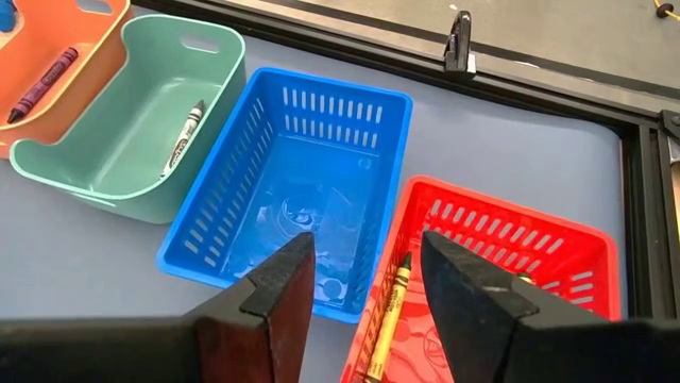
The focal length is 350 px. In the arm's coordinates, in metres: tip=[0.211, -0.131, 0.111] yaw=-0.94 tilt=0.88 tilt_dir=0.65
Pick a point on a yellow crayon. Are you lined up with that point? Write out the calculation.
Yellow crayon: pixel (392, 311)
Spot straight below the gripper: (365, 297)
Offset right in the image ≈ 0.018 m
Offset up in the image ≈ 0.001 m
Image right, in the arm's axes = (cos(yaw), sin(yaw)) = (cos(-0.94), sin(-0.94)) = (0.590, -0.808)
Image up, in the arm's axes = (-sin(yaw), cos(yaw)) = (0.808, 0.590)
Move = offset right × image right + offset up × image up = 0.018 × (0.590, -0.808) + 0.001 × (0.808, 0.590) = (0.011, -0.014) m
New position = tip + move = (0.211, -0.131) + (0.011, -0.014) = (0.222, -0.145) m
Length of the move = √(0.011² + (-0.014)²) = 0.018 m
Lined up (within 0.02 m)? 0.018 < 0.02, so yes
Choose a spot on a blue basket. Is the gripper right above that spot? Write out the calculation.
Blue basket: pixel (292, 186)
Spot straight below the gripper: (365, 297)
Offset right in the image ≈ -0.049 m
Offset up in the image ≈ 0.093 m
Image right, in the arm's axes = (cos(yaw), sin(yaw)) = (cos(-0.94), sin(-0.94)) = (0.590, -0.808)
Image up, in the arm's axes = (-sin(yaw), cos(yaw)) = (0.808, 0.590)
Move = offset right × image right + offset up × image up = -0.049 × (0.590, -0.808) + 0.093 × (0.808, 0.590) = (0.046, 0.094) m
New position = tip + move = (0.211, -0.131) + (0.046, 0.094) = (0.257, -0.037) m
Length of the move = √(0.046² + 0.094²) = 0.105 m
Lined up (within 0.02 m)? 0.105 ≥ 0.02, so no
